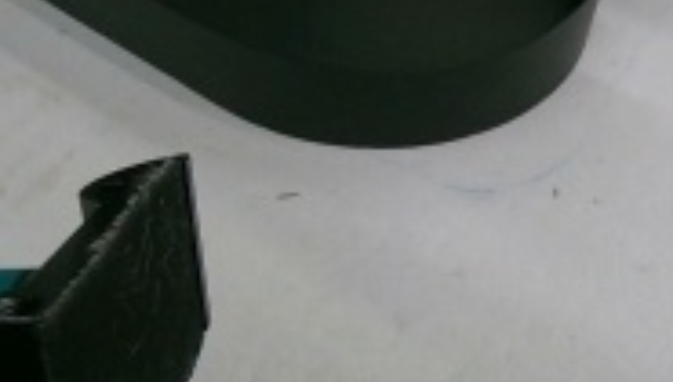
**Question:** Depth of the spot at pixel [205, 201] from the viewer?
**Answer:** About 220 mm.

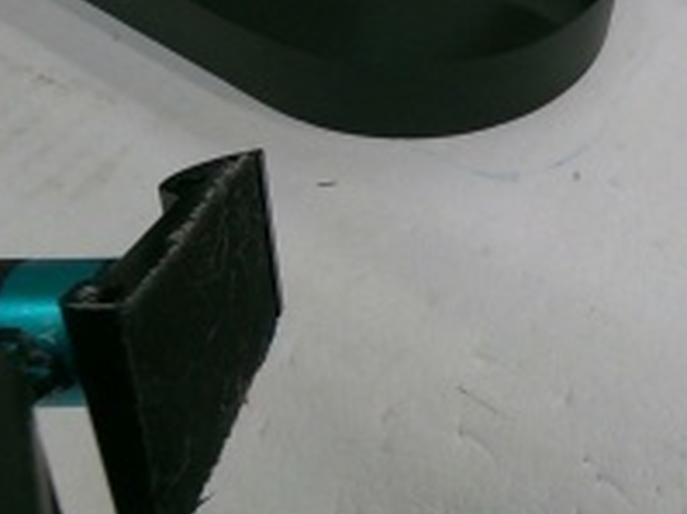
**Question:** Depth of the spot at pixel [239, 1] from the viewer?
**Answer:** About 278 mm.

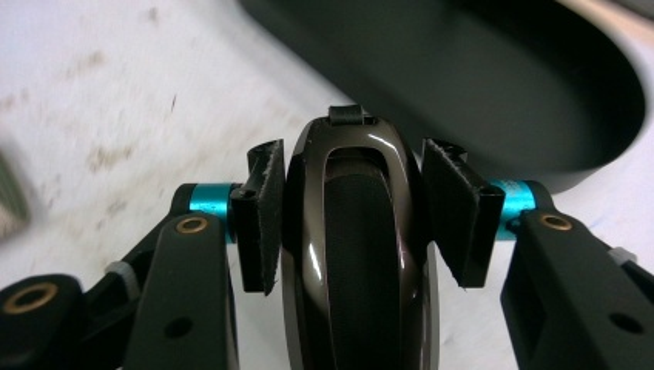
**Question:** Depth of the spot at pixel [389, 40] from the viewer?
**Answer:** About 233 mm.

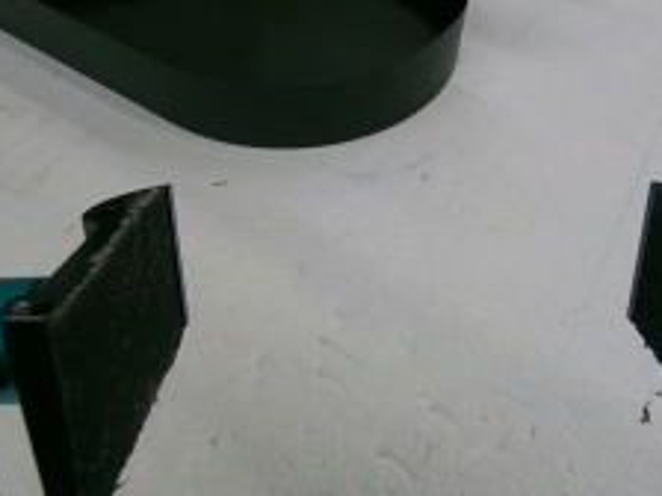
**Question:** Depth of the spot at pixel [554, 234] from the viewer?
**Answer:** About 219 mm.

